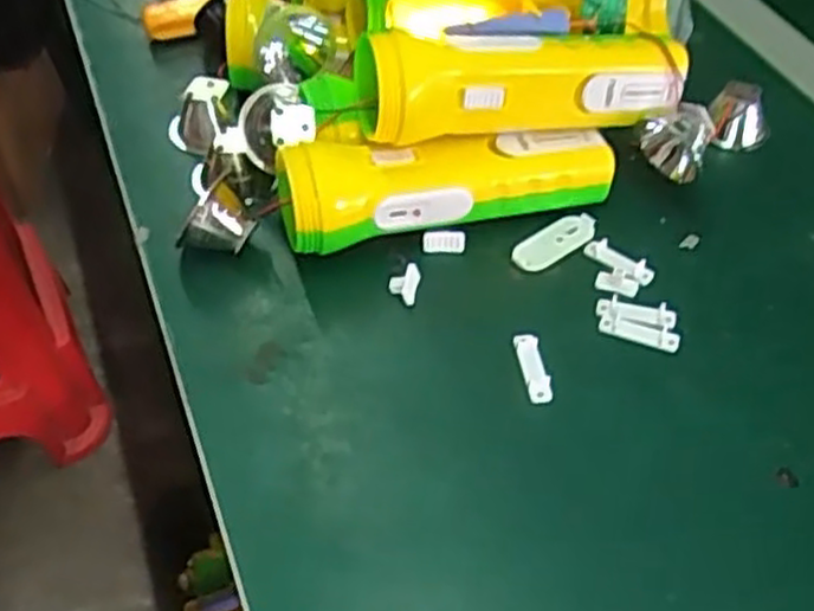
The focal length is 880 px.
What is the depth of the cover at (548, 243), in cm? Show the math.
Endpoints: (516, 266), (594, 218)
Real size ≈ 4.5 cm
Apparent size = √((594 - 516)² + (266 - 218)²) = 92 px
Distance from the camera = focal length · real size / apparent size = 880 · 4.5 / 92 = 43.0 cm
